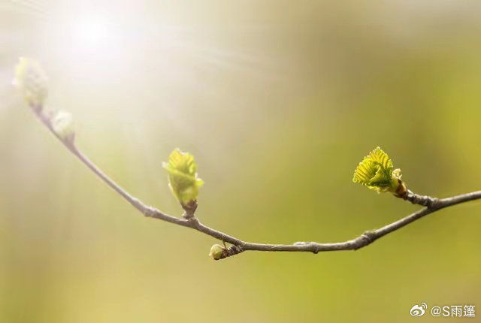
The small bud on branch near (x=379, y=173) and the surface at (x=38, y=110) sit about 11.3 cm from each other.
In camera coordinates, the unfurling green leaf near (x=183, y=176) has a depth of 18.2 cm.
Measured from the camera, the farther of the small bud on branch near (x=379, y=173) and the surface at (x=38, y=110) is the small bud on branch near (x=379, y=173).
The camera sees the surface at (x=179, y=167) at a depth of 18.1 cm.
A string stretched from the surface at (x=70, y=129) to the unfurling green leaf near (x=183, y=176) would measure 3.6 cm.
The distance from the camera to the surface at (x=70, y=129) comes out to 16.9 cm.
